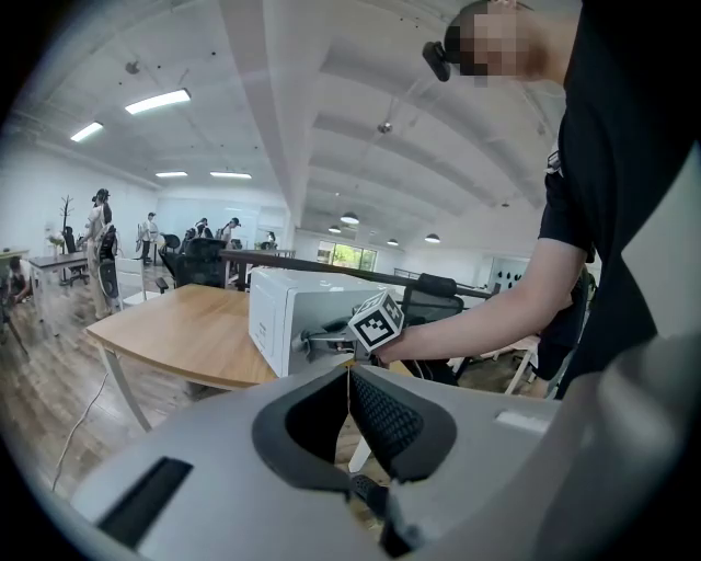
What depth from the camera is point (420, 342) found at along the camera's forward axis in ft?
0.887

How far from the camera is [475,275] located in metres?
4.542

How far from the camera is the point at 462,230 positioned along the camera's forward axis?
459.9cm

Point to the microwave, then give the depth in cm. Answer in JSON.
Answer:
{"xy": [278, 311], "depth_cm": 36.8}

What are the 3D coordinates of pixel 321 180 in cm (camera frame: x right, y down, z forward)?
(-80.0, -286.3, 420.8)

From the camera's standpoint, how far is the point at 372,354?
0.984 ft

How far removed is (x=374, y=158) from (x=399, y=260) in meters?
3.257

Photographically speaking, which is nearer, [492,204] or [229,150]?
[229,150]

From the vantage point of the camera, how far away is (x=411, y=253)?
5.404m

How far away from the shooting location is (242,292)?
1.047m

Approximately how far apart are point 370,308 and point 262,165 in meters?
5.128

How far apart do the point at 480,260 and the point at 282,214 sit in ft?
21.656

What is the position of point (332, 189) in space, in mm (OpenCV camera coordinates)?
(-528, -2809, 4616)

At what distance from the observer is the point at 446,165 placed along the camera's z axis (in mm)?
2852

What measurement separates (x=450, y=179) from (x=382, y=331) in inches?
179.89

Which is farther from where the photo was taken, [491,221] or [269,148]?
[491,221]

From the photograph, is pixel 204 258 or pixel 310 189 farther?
pixel 310 189

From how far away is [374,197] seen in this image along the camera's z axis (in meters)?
4.867
